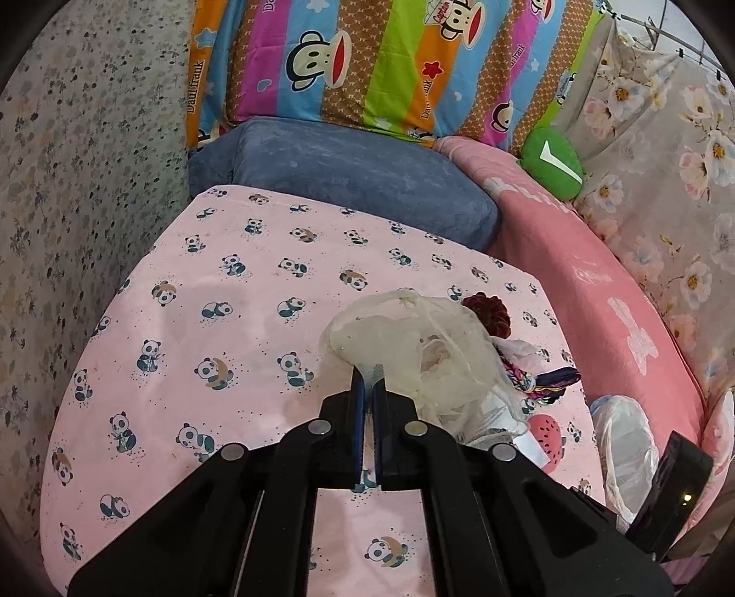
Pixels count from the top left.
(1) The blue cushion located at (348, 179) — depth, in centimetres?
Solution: 55.6 cm
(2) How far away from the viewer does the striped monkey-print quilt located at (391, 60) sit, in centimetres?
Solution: 61.2 cm
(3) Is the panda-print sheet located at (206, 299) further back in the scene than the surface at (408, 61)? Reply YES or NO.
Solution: NO
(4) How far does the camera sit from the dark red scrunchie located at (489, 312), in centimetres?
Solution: 35.5 cm
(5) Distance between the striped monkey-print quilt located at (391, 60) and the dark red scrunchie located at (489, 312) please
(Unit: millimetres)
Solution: 771 mm
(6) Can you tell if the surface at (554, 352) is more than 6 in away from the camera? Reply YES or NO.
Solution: YES
